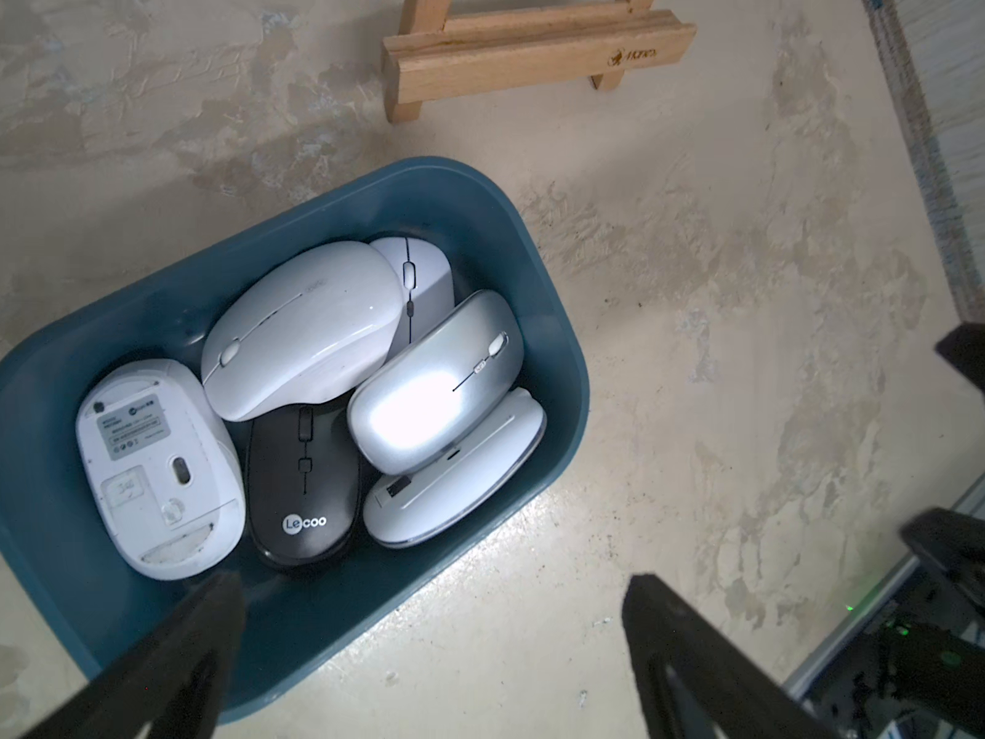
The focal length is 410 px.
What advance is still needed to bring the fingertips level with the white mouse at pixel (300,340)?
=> 11.2 cm forward.
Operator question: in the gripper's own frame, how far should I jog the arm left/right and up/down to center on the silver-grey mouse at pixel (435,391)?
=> You'd move 0.2 cm left and 2.4 cm down.
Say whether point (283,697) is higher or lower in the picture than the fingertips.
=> In the picture, point (283,697) appears lower than the fingertips.
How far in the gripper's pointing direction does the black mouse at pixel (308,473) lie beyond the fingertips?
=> It's 9.9 cm.
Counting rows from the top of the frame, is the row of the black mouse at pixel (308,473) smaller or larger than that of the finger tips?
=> The row number is smaller for the black mouse at pixel (308,473).
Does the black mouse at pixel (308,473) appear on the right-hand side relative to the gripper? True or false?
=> False.
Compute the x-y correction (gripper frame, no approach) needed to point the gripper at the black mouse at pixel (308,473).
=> You'd move 6.6 cm left and 5.3 cm down.
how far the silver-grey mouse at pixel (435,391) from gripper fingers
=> Approximately 12.7 cm.
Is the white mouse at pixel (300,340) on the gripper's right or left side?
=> Left, as far as I can tell.
